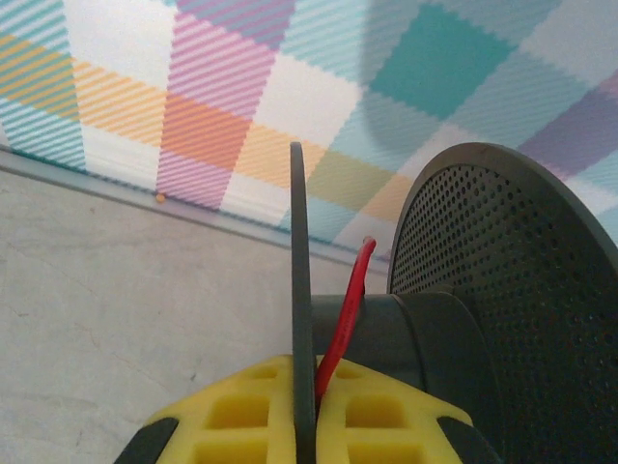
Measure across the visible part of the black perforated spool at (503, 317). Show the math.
True span ≈ 8.0 cm
Opposite edges: (503, 148), (503, 412)
Span in pixels = 412 − 148 = 264 px
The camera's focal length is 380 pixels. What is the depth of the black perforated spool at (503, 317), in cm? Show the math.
Depth = focal length × true span / span in pixels = 380 × 8.0 / 264 = 11.5 cm
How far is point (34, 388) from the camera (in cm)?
35.9
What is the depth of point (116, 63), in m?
0.35
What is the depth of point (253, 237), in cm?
53.4
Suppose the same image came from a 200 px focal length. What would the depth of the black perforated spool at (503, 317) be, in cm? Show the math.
Depth = focal length × true span / span in pixels = 200 × 8.0 / 264 = 6.1 cm
